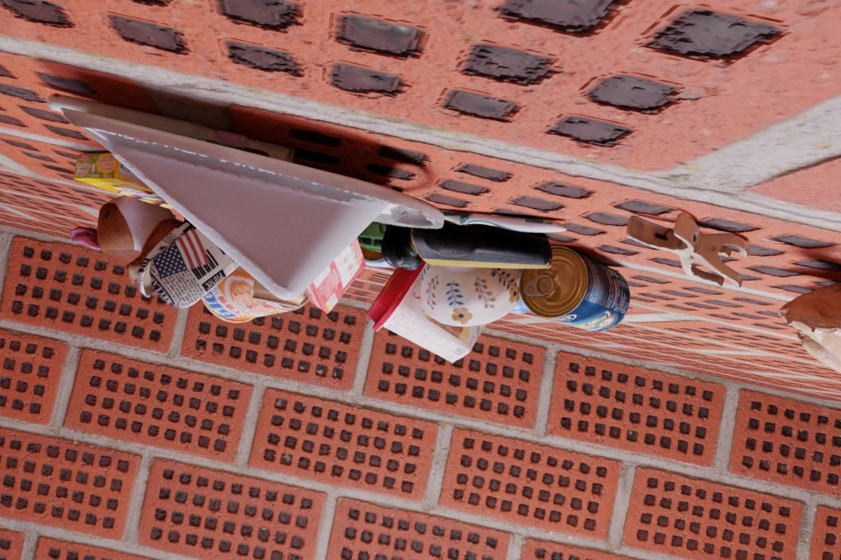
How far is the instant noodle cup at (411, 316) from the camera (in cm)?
95.1
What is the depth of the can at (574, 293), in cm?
83.2
